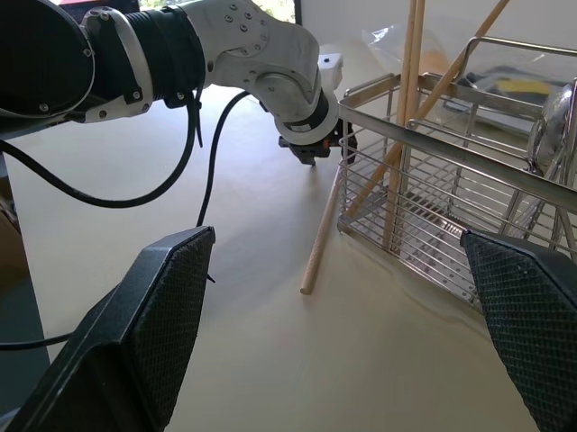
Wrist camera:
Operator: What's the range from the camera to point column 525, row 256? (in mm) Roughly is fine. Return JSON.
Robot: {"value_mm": 75}
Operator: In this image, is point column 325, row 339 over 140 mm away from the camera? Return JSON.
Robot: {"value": true}
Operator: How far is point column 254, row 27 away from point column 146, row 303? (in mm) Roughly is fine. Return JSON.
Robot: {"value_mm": 254}
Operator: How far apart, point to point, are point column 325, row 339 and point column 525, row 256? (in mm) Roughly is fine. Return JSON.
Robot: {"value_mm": 221}
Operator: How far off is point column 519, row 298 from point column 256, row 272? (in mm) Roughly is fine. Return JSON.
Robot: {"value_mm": 274}
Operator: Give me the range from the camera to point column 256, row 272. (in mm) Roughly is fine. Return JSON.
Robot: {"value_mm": 335}
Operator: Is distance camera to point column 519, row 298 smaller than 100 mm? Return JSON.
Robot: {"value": true}
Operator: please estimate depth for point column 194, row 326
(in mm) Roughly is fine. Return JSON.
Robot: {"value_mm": 83}
